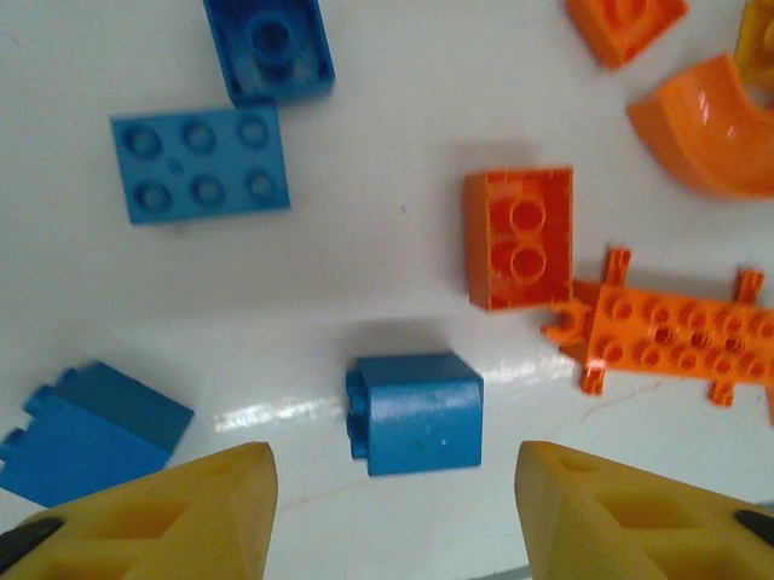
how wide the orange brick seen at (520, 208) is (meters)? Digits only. 0.036
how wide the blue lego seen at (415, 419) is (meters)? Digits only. 0.048
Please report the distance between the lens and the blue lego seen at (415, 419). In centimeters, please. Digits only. 15.3
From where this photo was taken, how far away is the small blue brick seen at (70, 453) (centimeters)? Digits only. 13.6
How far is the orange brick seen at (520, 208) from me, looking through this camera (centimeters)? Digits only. 16.2
